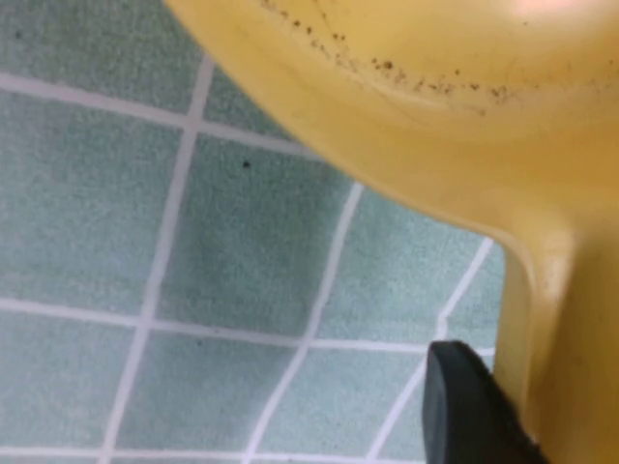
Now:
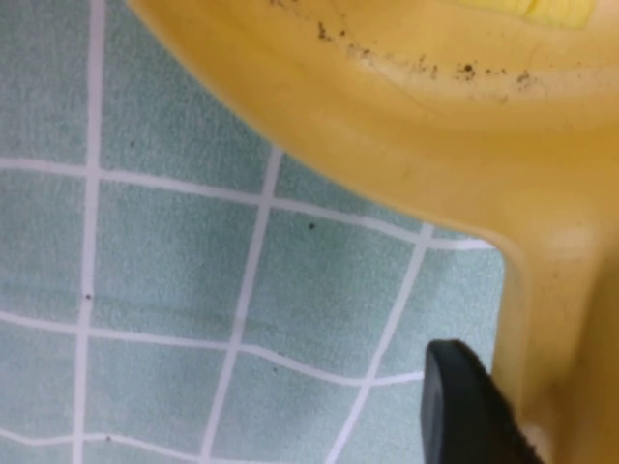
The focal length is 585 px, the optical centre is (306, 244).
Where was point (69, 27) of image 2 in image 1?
out of view
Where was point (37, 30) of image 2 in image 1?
out of view
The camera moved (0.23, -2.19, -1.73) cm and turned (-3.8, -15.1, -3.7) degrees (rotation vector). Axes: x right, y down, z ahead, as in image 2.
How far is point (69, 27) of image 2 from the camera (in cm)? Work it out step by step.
Same point in image 1: out of view, so can't triangulate
Depth by eye ≈ 13.5 cm
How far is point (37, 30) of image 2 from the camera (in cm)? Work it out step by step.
Same point in image 1: out of view, so can't triangulate
Depth by eye ≈ 13.5 cm
